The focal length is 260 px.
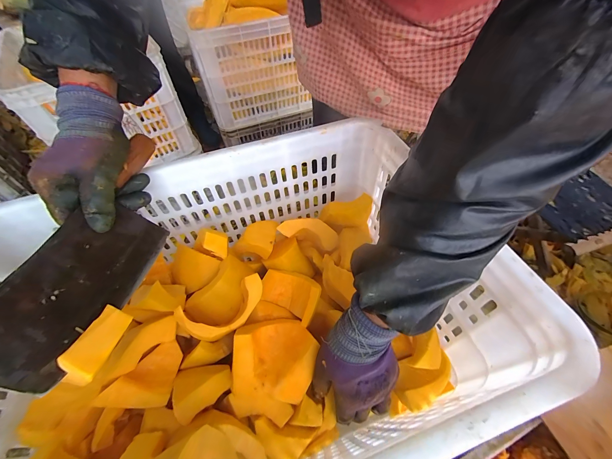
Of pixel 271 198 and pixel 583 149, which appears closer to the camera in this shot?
pixel 583 149

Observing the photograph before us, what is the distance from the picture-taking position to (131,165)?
0.987 feet

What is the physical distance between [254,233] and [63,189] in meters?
0.224

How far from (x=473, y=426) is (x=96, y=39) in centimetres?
43.7

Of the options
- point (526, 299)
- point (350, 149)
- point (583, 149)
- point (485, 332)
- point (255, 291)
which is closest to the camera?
point (583, 149)

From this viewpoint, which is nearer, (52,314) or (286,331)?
(52,314)

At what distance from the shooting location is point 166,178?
33.5 centimetres

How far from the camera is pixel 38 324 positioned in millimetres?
211

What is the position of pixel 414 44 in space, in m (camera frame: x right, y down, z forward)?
(0.154, -0.262, 0.367)

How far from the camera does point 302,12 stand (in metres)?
0.413

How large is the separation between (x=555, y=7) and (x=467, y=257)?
0.146 metres

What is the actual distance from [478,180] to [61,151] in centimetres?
36.0

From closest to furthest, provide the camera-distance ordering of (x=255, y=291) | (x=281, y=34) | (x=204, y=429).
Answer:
1. (x=204, y=429)
2. (x=255, y=291)
3. (x=281, y=34)

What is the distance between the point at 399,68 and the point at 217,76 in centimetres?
59.7

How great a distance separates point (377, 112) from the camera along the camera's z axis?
44.5cm

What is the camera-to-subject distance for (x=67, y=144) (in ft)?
0.839

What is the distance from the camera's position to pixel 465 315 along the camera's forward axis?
0.958 ft

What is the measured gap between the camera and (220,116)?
87.3 centimetres

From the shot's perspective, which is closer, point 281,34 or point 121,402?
point 121,402

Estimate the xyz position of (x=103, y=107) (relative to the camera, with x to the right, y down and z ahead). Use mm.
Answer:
(-216, -130, 275)

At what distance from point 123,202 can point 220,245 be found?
135 millimetres

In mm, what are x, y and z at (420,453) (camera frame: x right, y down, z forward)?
(66, 130, 151)

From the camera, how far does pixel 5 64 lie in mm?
687
